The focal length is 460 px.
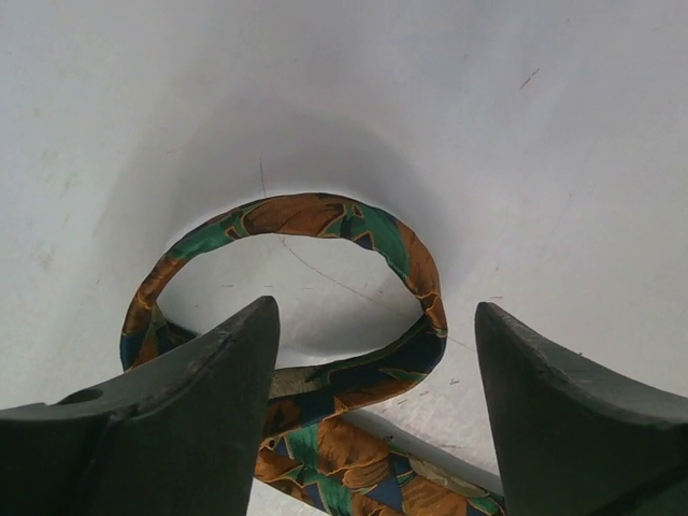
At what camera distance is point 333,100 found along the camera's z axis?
0.178 metres

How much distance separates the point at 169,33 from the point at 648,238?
0.208 m

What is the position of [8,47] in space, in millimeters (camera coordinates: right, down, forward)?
(-127, -80, 184)

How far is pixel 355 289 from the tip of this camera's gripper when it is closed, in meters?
0.055

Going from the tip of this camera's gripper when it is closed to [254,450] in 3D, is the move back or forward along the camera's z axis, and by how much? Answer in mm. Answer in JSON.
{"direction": "back", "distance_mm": 22}

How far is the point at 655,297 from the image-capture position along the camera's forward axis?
7.59 inches

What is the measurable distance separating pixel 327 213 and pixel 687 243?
153 mm

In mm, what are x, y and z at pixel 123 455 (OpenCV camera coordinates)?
(-30, 27, 65)

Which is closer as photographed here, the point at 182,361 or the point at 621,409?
the point at 621,409

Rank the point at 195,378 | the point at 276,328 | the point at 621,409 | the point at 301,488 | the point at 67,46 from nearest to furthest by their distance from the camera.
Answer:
the point at 621,409 → the point at 195,378 → the point at 276,328 → the point at 67,46 → the point at 301,488

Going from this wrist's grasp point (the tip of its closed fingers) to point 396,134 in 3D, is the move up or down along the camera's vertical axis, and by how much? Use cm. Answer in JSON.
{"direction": "up", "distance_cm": 6.6}

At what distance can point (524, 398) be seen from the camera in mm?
97

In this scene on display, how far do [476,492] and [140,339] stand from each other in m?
0.173

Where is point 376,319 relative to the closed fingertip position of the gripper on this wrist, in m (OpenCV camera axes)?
(0.006, 0.010, 0.059)

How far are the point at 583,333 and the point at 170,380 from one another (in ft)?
0.595

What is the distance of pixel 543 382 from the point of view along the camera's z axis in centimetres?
8.5

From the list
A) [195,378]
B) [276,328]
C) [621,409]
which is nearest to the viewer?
[621,409]

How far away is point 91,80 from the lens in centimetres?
18.5

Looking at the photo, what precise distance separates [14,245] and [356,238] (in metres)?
0.156

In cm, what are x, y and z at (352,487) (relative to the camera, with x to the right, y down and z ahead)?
(0.4, 11.0, 22.1)

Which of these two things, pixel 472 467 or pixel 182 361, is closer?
pixel 182 361

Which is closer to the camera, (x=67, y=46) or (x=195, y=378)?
(x=195, y=378)

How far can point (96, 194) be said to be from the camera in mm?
200

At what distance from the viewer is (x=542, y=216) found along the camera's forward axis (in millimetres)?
186

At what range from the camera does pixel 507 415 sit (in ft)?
0.357

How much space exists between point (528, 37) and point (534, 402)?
0.447 ft

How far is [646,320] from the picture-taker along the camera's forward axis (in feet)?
0.645
